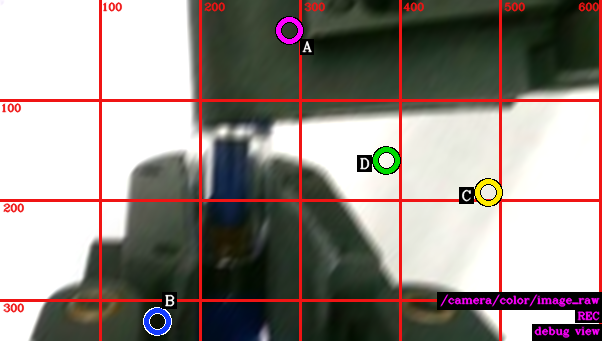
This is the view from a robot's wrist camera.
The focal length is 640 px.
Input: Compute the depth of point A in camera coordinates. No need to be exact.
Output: About 3 in.
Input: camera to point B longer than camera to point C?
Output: No.
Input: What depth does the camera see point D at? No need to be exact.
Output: About 9 in.
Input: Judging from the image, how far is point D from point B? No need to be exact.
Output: About 6 in.
